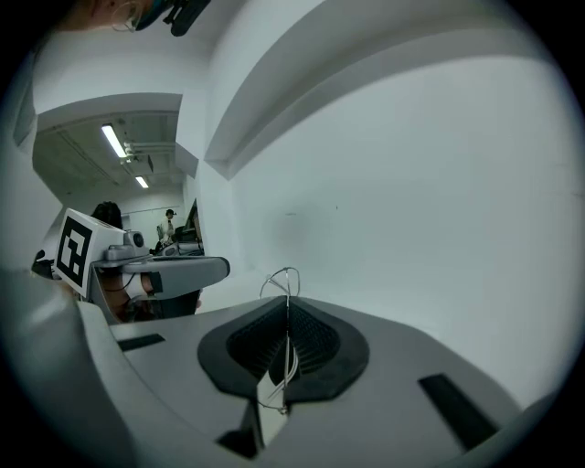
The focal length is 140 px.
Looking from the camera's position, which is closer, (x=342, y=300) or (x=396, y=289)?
(x=396, y=289)

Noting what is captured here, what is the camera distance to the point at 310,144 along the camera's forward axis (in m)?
0.36

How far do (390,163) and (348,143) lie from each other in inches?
4.36

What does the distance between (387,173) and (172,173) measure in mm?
5924

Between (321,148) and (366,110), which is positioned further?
(321,148)

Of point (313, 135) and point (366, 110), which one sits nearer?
point (366, 110)

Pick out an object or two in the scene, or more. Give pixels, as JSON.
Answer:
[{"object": "glasses", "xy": [285, 277]}]

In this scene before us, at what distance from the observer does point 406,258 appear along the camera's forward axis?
9.50 inches

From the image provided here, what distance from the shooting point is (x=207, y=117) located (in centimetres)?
61.8

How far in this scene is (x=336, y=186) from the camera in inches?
13.22

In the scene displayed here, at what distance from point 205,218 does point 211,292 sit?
467 millimetres

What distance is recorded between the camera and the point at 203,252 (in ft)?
4.39

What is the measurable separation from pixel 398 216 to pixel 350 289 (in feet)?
0.76

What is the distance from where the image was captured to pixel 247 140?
2.003ft

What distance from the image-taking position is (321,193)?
0.37m

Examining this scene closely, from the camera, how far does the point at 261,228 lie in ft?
2.10

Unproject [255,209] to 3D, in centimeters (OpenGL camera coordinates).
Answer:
(-18.3, 10.5, -65.7)

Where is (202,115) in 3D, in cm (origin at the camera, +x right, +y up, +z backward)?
(-63.4, 81.1, -69.5)
